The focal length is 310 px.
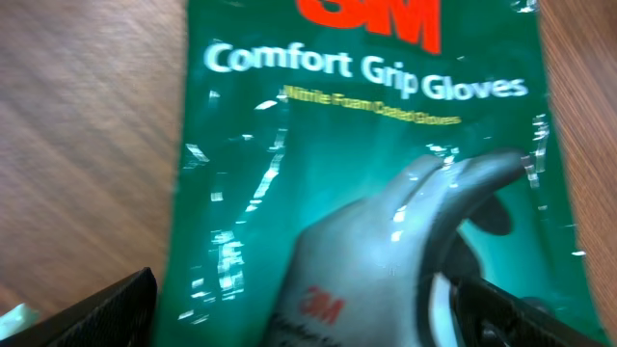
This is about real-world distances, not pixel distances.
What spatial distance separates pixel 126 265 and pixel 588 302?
25.7 centimetres

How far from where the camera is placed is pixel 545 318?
2.60 inches

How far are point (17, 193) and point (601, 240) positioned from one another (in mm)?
304

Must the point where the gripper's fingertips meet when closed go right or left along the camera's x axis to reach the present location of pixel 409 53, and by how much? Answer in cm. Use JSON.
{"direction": "right", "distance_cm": 5.0}

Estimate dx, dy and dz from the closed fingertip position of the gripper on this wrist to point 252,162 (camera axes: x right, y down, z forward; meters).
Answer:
(-0.020, -0.039, 0.025)

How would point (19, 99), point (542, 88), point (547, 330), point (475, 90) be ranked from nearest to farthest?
point (547, 330) < point (19, 99) < point (475, 90) < point (542, 88)

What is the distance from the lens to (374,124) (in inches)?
5.47

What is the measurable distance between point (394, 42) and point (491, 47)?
64 mm

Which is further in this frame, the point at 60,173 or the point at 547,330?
the point at 60,173

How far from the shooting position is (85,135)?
0.359 feet

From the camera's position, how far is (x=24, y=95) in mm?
104

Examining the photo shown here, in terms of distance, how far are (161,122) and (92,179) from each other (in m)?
0.031

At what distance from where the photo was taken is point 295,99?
0.130 meters

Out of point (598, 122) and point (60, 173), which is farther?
point (598, 122)

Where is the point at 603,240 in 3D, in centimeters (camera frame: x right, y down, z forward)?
(19.2, 4.4, 20.1)

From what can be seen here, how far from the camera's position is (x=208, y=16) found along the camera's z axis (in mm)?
123

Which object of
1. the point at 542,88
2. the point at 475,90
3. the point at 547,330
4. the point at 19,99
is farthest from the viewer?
the point at 542,88

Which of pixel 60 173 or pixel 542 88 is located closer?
pixel 60 173

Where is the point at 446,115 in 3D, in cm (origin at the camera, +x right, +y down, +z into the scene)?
(7.0, -2.8, 15.4)

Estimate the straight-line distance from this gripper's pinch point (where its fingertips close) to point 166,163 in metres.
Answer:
0.069

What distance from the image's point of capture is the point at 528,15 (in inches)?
7.20

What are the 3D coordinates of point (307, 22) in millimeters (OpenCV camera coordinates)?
(1, -64, 134)

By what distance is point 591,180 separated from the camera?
199mm

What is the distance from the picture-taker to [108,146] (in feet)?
0.366

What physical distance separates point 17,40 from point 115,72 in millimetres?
29

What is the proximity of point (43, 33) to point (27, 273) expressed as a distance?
0.267ft

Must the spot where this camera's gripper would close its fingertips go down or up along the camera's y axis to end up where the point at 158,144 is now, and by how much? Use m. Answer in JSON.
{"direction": "up", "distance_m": 0.045}
